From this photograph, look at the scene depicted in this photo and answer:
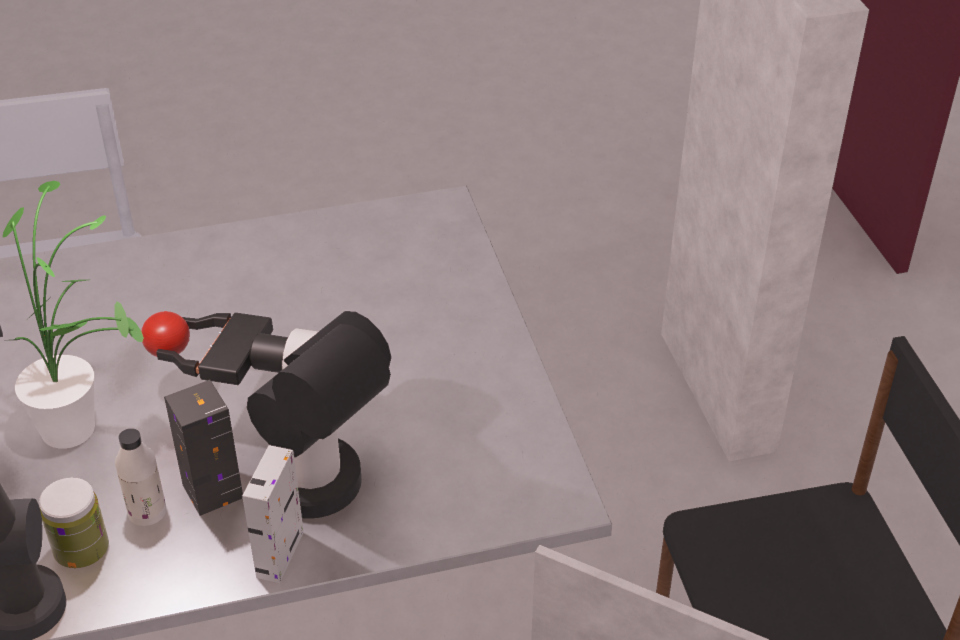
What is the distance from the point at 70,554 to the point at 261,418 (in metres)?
0.325

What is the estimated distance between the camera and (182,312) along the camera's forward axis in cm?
239.4

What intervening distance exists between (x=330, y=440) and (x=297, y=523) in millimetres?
126

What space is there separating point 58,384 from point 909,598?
1.531 meters

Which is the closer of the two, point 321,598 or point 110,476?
point 110,476

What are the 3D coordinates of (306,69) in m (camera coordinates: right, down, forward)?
(-0.584, -0.843, 4.742)

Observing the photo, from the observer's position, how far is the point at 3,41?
4.875m

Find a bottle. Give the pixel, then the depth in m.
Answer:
(139, 479), 1.981 m

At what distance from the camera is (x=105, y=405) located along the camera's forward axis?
7.312 feet

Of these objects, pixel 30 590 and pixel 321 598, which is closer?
pixel 30 590

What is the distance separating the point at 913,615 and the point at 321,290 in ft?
3.947

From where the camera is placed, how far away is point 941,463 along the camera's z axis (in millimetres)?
2390

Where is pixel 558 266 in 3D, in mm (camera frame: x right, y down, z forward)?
(221, -151, 3970)

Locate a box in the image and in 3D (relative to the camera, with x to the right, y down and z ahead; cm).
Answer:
(204, 446), at (-38.7, 17.8, 197.9)

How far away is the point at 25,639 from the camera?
1.889 meters

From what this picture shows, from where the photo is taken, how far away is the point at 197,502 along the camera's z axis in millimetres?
2039

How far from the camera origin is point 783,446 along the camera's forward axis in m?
3.455

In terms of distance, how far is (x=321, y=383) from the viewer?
184.5 centimetres
